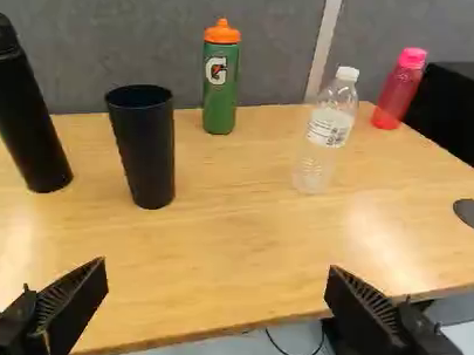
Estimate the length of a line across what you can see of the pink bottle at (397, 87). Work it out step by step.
Actual span: about 6.6 cm
Edge pixels: (385, 82), (413, 93)
Span in the image = sqrt((413 - 385)^2 + (93 - 82)^2) = 30 px
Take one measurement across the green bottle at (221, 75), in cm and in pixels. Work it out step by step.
Actual span: about 6.7 cm
Edge pixels: (204, 75), (237, 76)
Span in the image = sqrt((237 - 204)^2 + (76 - 75)^2) = 33 px
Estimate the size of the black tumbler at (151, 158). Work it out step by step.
Actual span: about 18.1 cm
Edge pixels: (136, 85), (162, 206)
Span in the image = sqrt((162 - 136)^2 + (206 - 85)^2) = 124 px
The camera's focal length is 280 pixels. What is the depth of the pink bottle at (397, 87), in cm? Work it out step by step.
Depth = focal length * actual span / span in the image = 280 * 6.6 / 30 = 61.6 cm
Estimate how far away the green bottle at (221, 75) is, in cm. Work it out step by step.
Depth = focal length * actual span / span in the image = 280 * 6.7 / 33 = 56.8 cm
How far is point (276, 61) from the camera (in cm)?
74.7
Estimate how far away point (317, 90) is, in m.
0.816
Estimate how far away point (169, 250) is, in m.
0.384
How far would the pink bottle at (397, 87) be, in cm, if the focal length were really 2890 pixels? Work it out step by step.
Depth = focal length * actual span / span in the image = 2890 * 6.6 / 30 = 635.8 cm
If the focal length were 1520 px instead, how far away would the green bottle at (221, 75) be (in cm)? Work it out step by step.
Depth = focal length * actual span / span in the image = 1520 * 6.7 / 33 = 308.6 cm
